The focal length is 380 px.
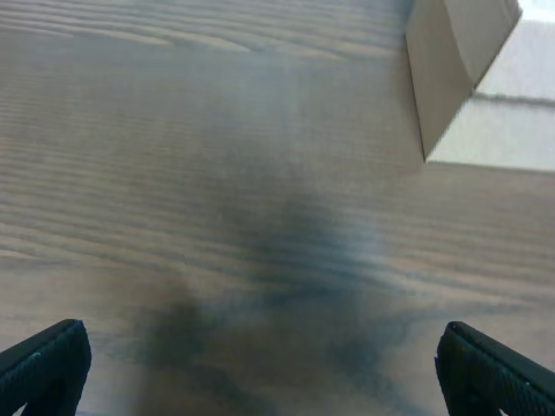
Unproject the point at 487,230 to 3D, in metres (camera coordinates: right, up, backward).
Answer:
(0.121, -0.013, -0.221)

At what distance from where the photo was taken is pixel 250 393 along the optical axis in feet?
0.56

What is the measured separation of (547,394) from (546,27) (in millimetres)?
154

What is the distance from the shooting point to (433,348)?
0.613 ft

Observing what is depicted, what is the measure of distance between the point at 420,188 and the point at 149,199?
16.2 centimetres

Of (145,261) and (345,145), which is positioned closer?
(145,261)

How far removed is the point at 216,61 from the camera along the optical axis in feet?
0.90

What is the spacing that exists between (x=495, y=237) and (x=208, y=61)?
0.22 meters

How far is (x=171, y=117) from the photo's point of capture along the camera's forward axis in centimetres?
24.7

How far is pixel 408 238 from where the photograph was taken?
0.706ft

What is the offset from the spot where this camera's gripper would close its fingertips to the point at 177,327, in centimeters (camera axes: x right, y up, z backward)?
(-4.4, -2.5, -8.7)

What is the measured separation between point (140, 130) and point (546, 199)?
10.14 inches

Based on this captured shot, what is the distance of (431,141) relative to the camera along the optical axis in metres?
0.23

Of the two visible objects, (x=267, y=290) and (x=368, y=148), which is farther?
(x=368, y=148)

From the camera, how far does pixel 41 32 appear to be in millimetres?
279

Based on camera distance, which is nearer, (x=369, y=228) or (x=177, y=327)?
(x=177, y=327)

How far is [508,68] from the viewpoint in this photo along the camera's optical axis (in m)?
0.18

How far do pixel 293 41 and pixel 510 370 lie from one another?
0.27 m

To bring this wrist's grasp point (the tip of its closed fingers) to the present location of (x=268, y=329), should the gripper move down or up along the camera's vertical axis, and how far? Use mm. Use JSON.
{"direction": "down", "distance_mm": 26}

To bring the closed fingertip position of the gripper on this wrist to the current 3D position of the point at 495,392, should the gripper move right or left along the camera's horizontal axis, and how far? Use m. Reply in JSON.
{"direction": "right", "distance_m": 0.049}

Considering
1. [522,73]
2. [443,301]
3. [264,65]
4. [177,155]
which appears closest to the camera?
[522,73]

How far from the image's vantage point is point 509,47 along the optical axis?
0.17 m

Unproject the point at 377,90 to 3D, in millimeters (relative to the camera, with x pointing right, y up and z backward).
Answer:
(71, 84, -271)

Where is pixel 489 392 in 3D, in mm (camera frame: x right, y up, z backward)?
(44, -38, -79)

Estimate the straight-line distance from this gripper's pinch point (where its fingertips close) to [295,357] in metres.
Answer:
0.09

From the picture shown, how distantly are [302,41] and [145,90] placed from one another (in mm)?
127

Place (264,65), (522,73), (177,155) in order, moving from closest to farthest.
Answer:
1. (522,73)
2. (177,155)
3. (264,65)
